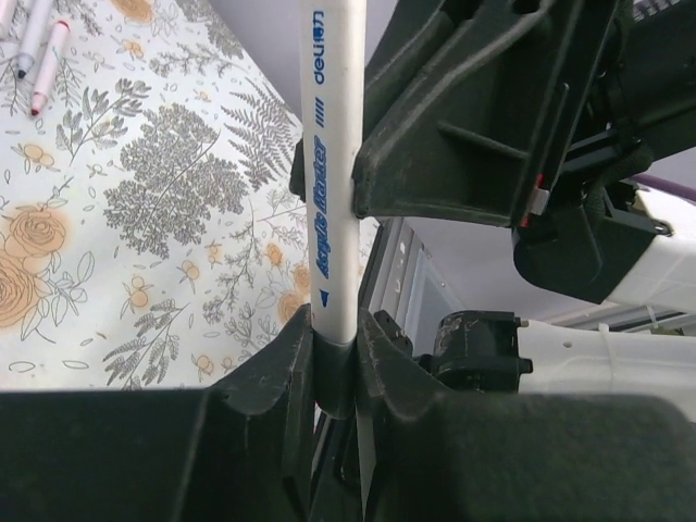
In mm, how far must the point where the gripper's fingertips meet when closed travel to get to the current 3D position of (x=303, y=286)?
258

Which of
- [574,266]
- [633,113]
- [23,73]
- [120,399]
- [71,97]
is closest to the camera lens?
[120,399]

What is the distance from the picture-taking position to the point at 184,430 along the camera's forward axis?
0.032 metres

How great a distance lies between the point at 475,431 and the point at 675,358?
1.181 feet

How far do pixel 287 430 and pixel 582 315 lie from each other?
0.693m

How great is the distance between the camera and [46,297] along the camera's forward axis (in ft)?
0.753

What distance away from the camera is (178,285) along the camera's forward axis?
0.299m

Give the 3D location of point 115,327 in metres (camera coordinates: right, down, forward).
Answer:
(-0.134, 0.038, 0.253)

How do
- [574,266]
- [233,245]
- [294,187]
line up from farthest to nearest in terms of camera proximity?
[233,245], [574,266], [294,187]

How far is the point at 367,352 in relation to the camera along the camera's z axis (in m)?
0.099

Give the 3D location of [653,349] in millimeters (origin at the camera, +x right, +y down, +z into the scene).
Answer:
(230, 62, 309)

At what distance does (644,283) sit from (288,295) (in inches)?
10.34

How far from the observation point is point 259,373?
0.282 ft

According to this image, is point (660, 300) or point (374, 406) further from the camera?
point (660, 300)

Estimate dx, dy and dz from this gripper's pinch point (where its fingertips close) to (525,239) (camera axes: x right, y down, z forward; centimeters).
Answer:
(10.4, -3.2, 8.4)

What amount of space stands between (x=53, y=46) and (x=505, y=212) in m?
0.316

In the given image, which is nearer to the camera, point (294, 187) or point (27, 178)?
point (294, 187)

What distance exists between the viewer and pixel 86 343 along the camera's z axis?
0.777ft

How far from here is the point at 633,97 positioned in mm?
192

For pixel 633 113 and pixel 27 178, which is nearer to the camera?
pixel 633 113

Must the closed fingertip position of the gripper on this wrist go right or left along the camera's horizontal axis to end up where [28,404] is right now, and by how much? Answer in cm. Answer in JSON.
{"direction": "left", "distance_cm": 2.3}

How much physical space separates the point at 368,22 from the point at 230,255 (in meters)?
0.343

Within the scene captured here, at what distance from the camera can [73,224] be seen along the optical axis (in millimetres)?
255

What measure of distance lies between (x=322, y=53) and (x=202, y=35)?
417mm

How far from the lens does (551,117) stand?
0.135 m

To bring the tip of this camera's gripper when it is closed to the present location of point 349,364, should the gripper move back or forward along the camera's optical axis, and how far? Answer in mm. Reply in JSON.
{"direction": "back", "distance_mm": 33}

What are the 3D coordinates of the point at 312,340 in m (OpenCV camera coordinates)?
(-0.007, 0.020, 0.111)
